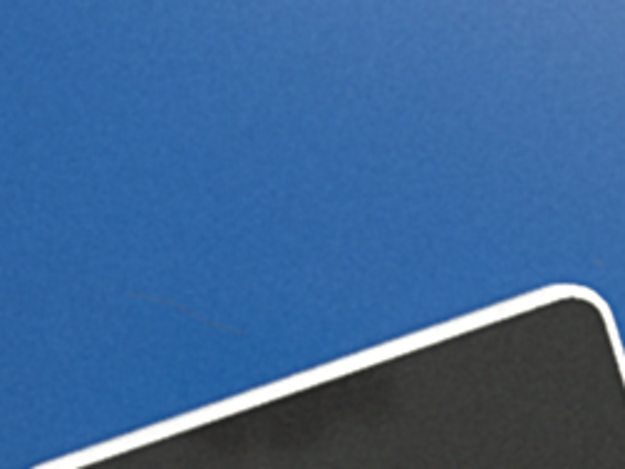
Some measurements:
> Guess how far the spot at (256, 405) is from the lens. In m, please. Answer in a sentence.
The camera is separated from the spot at (256, 405) by 0.170 meters.
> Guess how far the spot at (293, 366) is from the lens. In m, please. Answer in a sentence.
The camera is separated from the spot at (293, 366) by 0.179 meters.
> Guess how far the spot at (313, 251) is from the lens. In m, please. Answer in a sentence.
The camera is separated from the spot at (313, 251) by 0.180 meters.
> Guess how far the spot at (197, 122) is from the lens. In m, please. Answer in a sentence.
The camera is separated from the spot at (197, 122) by 0.178 meters.
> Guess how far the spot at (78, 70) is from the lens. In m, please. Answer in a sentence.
The camera is separated from the spot at (78, 70) by 0.175 meters.
